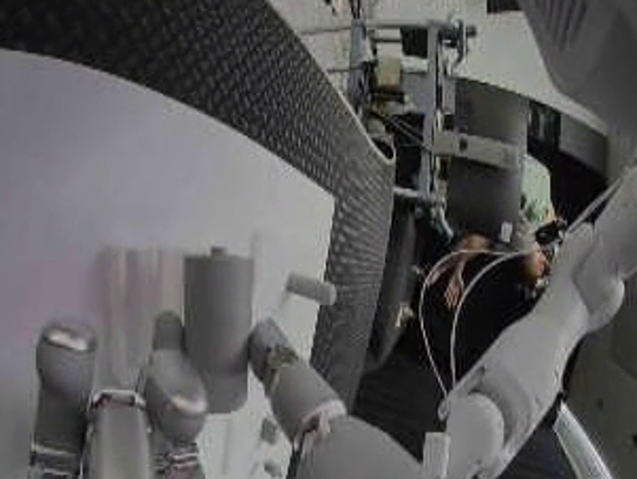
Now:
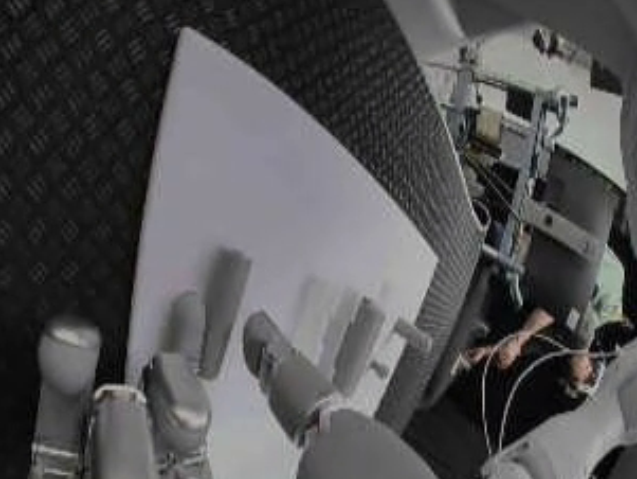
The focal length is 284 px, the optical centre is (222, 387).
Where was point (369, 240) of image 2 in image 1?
[205, 184]
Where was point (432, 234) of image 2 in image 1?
[323, 174]
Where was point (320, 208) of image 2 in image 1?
[96, 160]
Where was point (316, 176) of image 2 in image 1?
[76, 123]
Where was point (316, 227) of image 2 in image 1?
[96, 185]
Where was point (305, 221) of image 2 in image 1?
[73, 182]
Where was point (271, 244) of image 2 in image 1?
[23, 229]
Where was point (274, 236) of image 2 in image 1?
[23, 217]
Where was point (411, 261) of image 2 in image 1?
[292, 204]
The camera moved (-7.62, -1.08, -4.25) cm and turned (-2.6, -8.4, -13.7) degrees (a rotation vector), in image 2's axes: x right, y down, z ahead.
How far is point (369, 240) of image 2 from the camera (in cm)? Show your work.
Match in image 1: (205, 184)
Lens distortion: too large to triangulate
Depth ≈ 18.8 cm
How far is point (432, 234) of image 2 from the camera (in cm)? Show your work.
Match in image 1: (323, 174)
Lens distortion: too large to triangulate
Depth ≈ 27.1 cm
